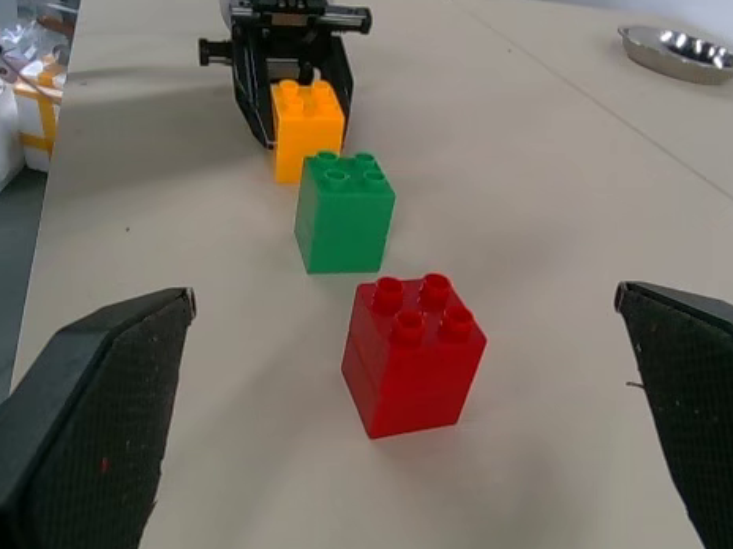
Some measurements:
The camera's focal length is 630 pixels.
how far point x=487, y=300 from point x=212, y=343
Give it in mm.

About 114 mm.

how far point x=460, y=387 from point x=16, y=403
Give it in mm.

About 144 mm.

how far point x=147, y=82 from point x=321, y=218
Give it in mm.

About 199 mm.

What distance is point x=321, y=218 from the camera at (mm)?

About 243 mm.

